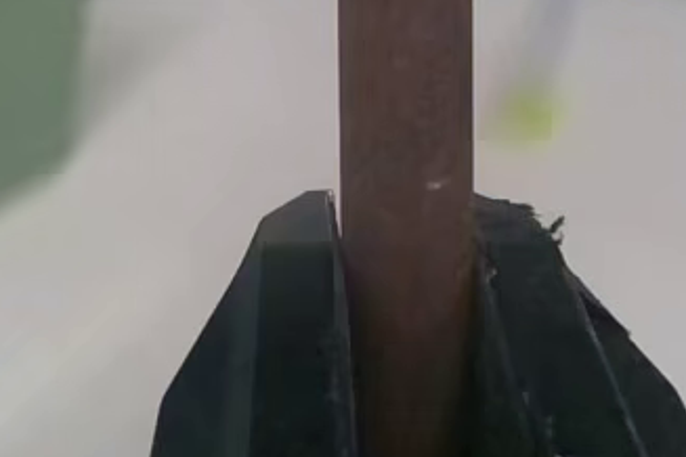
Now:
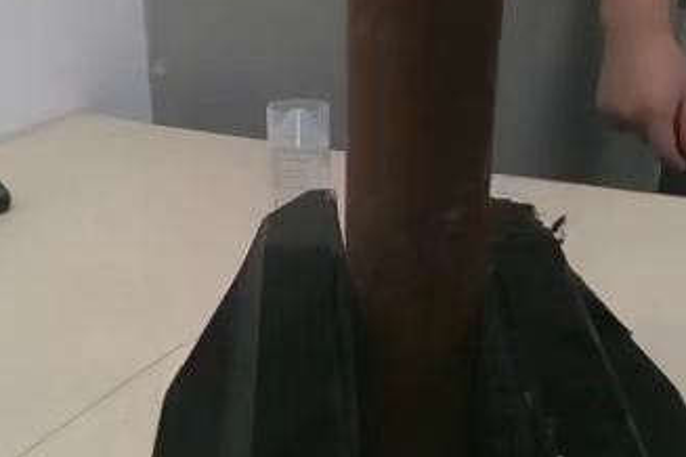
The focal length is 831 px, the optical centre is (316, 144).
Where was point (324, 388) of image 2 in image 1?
on the gripper
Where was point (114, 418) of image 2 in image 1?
hidden
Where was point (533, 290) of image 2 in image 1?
on the gripper
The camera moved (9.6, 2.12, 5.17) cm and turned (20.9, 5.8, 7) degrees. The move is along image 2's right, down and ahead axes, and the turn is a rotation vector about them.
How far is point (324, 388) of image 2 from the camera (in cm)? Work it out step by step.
In image 1: it moves with the camera, so can't triangulate
Depth by eye: about 6.0 cm
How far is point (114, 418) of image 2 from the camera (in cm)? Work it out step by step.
In image 1: hidden, so can't triangulate
Depth by eye: about 33.3 cm
